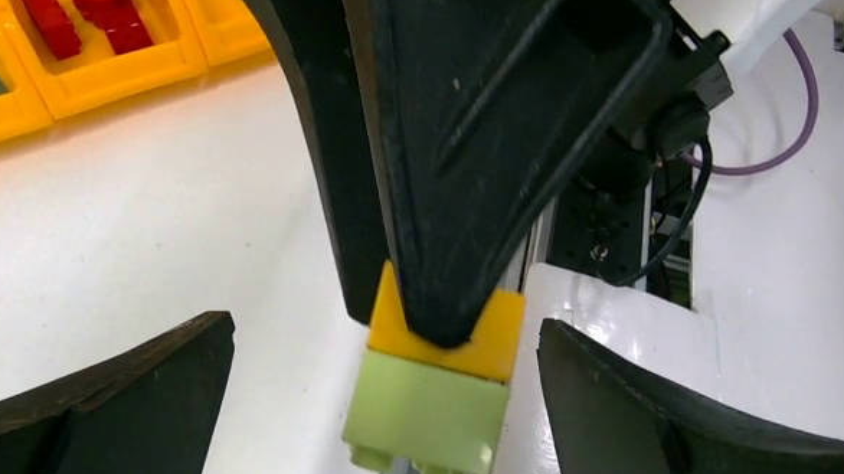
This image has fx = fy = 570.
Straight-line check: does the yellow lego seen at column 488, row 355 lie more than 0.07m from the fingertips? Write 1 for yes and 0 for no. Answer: 0
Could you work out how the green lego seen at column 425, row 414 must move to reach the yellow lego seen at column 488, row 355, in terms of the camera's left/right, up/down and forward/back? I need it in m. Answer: 0.013m right, then 0.012m up, then 0.003m forward
